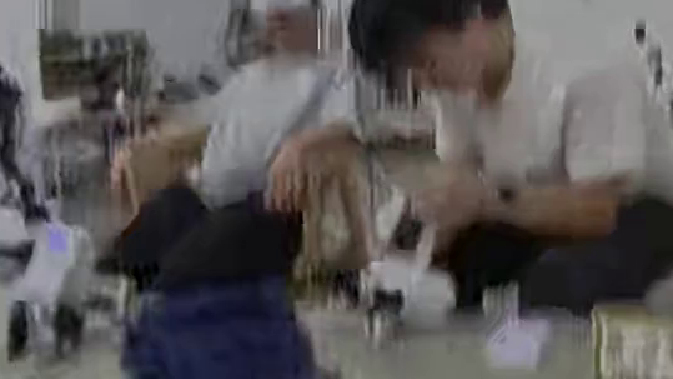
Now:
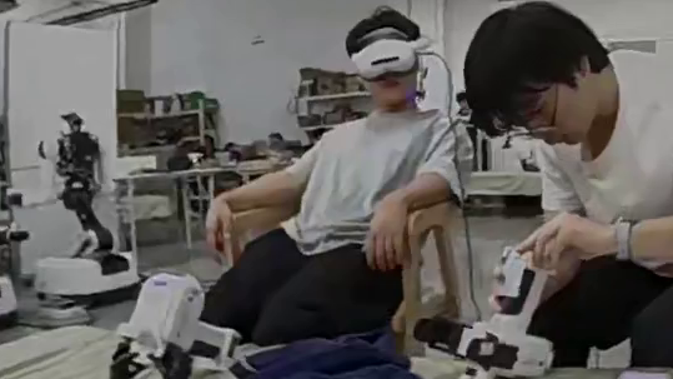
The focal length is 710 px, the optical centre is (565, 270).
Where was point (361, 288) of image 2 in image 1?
[247, 242]
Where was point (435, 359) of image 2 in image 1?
[331, 308]
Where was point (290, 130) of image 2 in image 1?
[217, 68]
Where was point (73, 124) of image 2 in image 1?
out of view
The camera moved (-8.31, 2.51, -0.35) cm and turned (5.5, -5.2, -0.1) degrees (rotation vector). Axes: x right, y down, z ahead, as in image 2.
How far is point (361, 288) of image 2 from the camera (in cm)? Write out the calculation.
In image 1: (247, 242)
Lens distortion: too large to triangulate
Depth ≈ 149.4 cm
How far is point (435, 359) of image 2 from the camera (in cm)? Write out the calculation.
In image 1: (331, 308)
Lens distortion: too large to triangulate
Depth ≈ 117.3 cm
